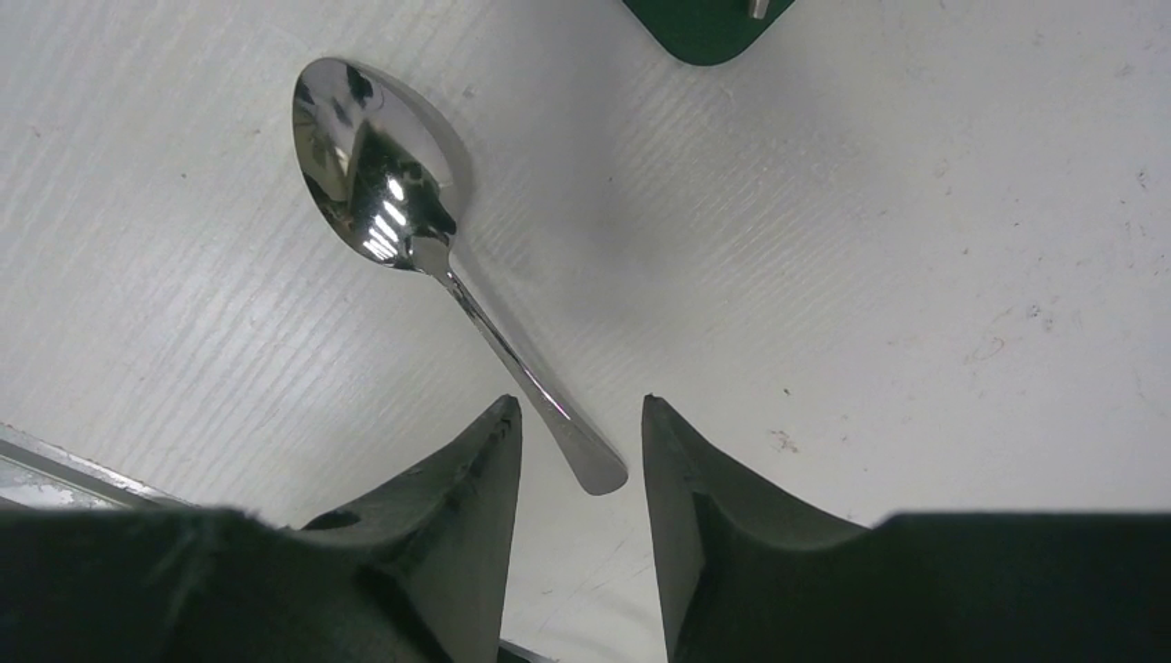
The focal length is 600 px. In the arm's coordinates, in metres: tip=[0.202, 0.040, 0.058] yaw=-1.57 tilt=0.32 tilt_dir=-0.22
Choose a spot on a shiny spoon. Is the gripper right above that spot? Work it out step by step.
Shiny spoon: at (384, 162)
Where the gripper would land: (572, 313)
Error right in the picture ≈ -0.048 m
Error up in the picture ≈ 0.051 m
Picture right, in the arm's axes = (cos(yaw), sin(yaw)) = (cos(-1.57), sin(-1.57)) = (0.001, -1.000)
Picture up, in the arm's axes = (-sin(yaw), cos(yaw)) = (1.000, 0.001)
Move = error right × picture right + error up × picture up = -0.048 × (0.001, -1.000) + 0.051 × (1.000, 0.001) = (0.051, 0.048) m
New position = tip + move = (0.202, 0.040) + (0.051, 0.048) = (0.253, 0.088) m
Length of the move = √(0.051² + 0.048²) = 0.070 m
Lined up (within 0.02 m)? 0.070 ≥ 0.02, so no
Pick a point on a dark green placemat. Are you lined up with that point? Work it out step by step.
Dark green placemat: at (704, 31)
Where the gripper would land: (572, 313)
Error right in the picture ≈ 0.034 m
Error up in the picture ≈ 0.080 m
Picture right, in the arm's axes = (cos(yaw), sin(yaw)) = (cos(-1.57), sin(-1.57)) = (0.001, -1.000)
Picture up, in the arm's axes = (-sin(yaw), cos(yaw)) = (1.000, 0.001)
Move = error right × picture right + error up × picture up = 0.034 × (0.001, -1.000) + 0.080 × (1.000, 0.001) = (0.080, -0.034) m
New position = tip + move = (0.202, 0.040) + (0.080, -0.034) = (0.282, 0.006) m
Length of the move = √(0.080² + (-0.034)²) = 0.087 m
Lined up (within 0.02 m)? 0.087 ≥ 0.02, so no
